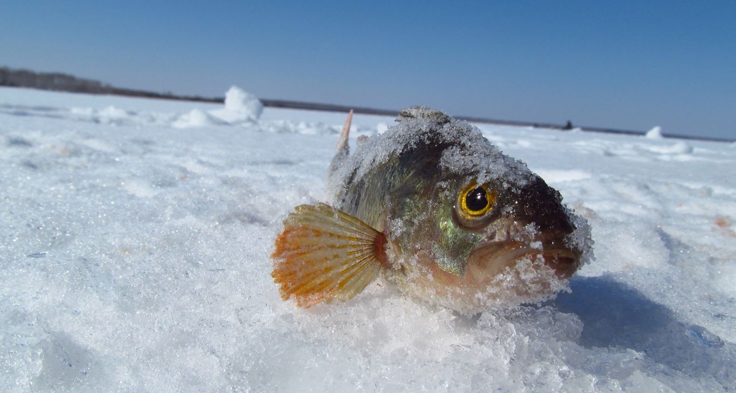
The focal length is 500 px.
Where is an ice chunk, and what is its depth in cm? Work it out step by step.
Position in the image: (239, 107)
Opposite edges: (209, 111), (262, 104)
Size in the image = sqrt((262 - 209)^2 + (111 - 104)^2) = 53 px
Physical size ≈ 10.7 cm
Depth = focal length * physical size / size in the image = 500 * 10.7 / 53 = 100.9 cm
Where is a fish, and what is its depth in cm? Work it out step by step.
Position in the image: (430, 223)
Opposite edges: (284, 221), (589, 225)
Size in the image = sqrt((589 - 284)^2 + (225 - 221)^2) = 305 px
Physical size ≈ 8.4 cm
Depth = focal length * physical size / size in the image = 500 * 8.4 / 305 = 13.8 cm
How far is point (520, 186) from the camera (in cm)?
12.3
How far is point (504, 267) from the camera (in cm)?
12.0
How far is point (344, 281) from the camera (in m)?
0.138
